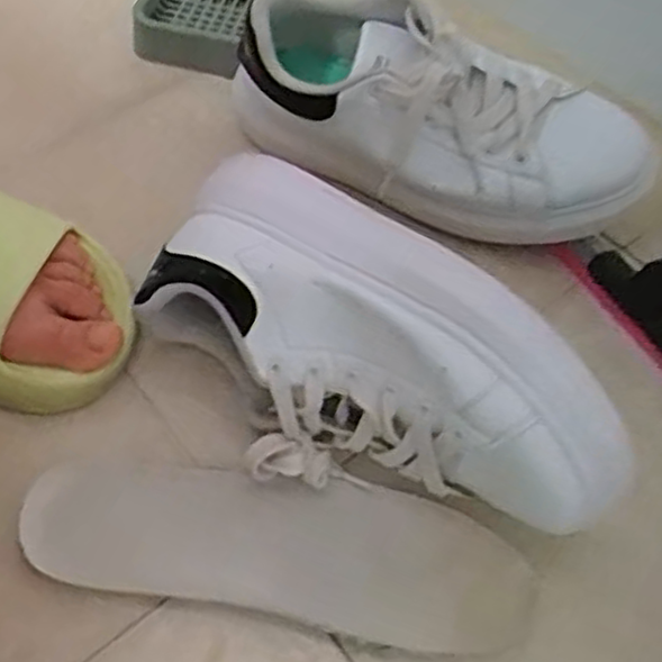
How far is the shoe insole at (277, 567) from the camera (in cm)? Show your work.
Edge pixels: (24, 498), (536, 596)
True span across the line of sight ≈ 26.0 cm
Span in the image = sqrt((536 - 24)^2 + (596 - 498)^2) = 521 px
Focal length ≈ 790 px
Depth = focal length * true span / span in the image = 790 * 26.0 / 521 = 39.4 cm
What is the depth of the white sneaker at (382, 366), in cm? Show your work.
Edge pixels: (171, 236), (629, 483)
True span across the line of sight ≈ 26.4 cm
Span in the image = sqrt((629 - 171)^2 + (483 - 236)^2) = 520 px
Depth = focal length * true span / span in the image = 790 * 26.4 / 520 = 40.1 cm
